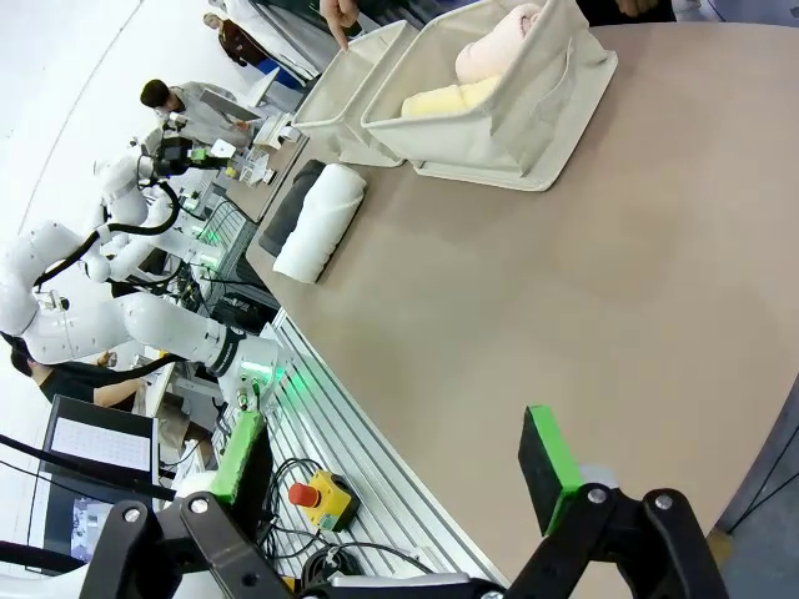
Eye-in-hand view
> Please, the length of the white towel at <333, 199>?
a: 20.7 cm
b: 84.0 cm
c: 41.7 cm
a
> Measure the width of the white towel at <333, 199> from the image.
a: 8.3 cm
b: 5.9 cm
a
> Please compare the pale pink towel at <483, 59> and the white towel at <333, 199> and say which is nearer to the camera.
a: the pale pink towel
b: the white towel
a
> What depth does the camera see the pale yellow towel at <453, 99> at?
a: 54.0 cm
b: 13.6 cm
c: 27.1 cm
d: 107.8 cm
a
